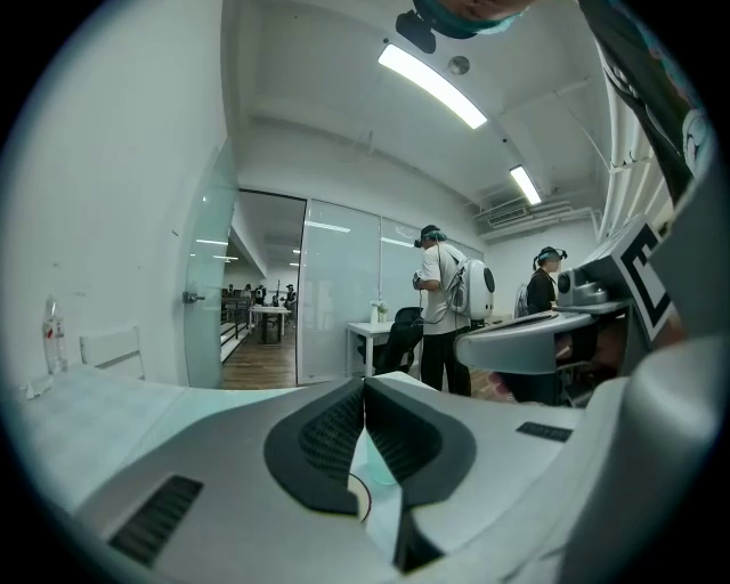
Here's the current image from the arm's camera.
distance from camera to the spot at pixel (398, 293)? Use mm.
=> 2585 mm.
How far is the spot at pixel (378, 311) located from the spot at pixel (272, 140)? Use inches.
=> 109.3 in.
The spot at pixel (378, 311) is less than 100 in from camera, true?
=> Yes.
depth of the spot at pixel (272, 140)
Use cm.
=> 175.5 cm.
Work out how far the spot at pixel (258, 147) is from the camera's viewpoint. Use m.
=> 1.678 m.
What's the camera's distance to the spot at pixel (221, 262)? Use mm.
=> 1489 mm.
